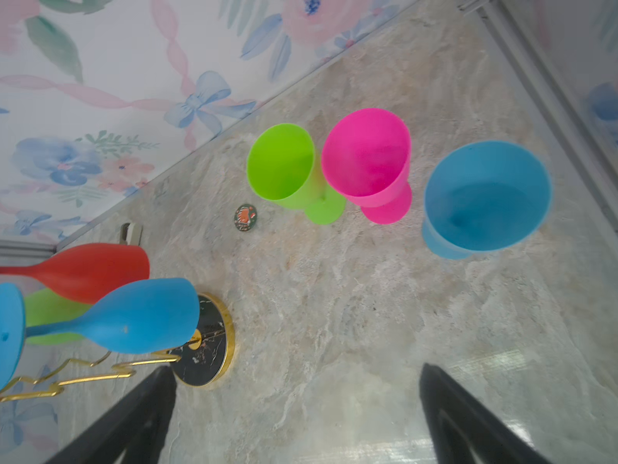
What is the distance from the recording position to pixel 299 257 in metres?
0.438

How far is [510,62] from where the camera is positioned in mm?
372

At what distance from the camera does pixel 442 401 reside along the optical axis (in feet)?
0.268

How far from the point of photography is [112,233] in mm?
633

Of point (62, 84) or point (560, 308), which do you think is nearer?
point (560, 308)

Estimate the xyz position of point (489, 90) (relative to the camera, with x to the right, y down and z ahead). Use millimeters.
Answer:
(248, -182, 368)

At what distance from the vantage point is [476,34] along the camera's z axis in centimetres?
38.5

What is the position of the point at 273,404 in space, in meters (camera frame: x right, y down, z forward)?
(-0.059, 0.263, 0.420)

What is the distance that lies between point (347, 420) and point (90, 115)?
2.056 ft

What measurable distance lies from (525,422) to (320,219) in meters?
0.344

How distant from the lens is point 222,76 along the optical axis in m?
0.449

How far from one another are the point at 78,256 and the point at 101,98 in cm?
26.7

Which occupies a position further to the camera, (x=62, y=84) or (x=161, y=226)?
(x=161, y=226)

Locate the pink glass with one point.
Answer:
[364,157]

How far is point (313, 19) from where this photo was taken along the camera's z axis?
41.3 centimetres

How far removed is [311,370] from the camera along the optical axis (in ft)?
1.330

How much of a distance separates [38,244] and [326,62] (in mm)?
921

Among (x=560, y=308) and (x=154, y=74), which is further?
(x=154, y=74)
